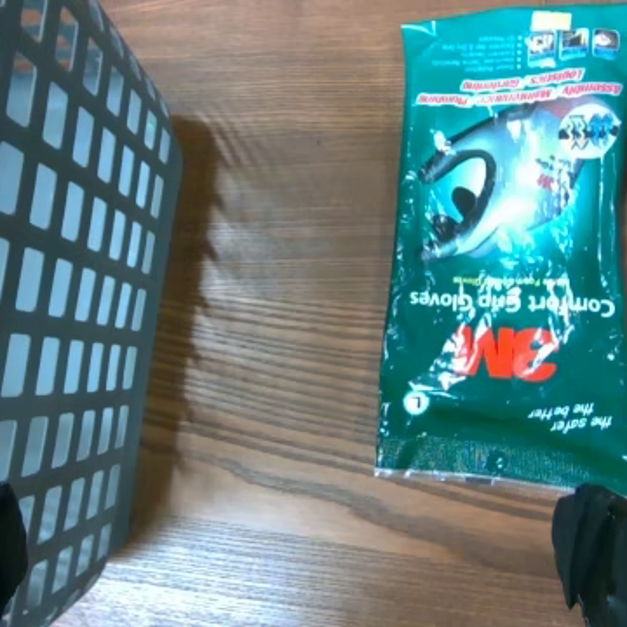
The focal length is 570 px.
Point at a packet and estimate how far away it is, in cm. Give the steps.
Position in the image: (507, 345)
Edges: (395, 246), (618, 249)
Size in pixels = sqrt((618 - 395)^2 + (249 - 246)^2) = 223 px
True size: about 12.6 cm
Distance = focal length * true size / size in pixels = 570 * 12.6 / 223 = 32.2 cm
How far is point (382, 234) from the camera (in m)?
0.374
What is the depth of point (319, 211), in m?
0.387
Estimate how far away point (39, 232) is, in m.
0.242
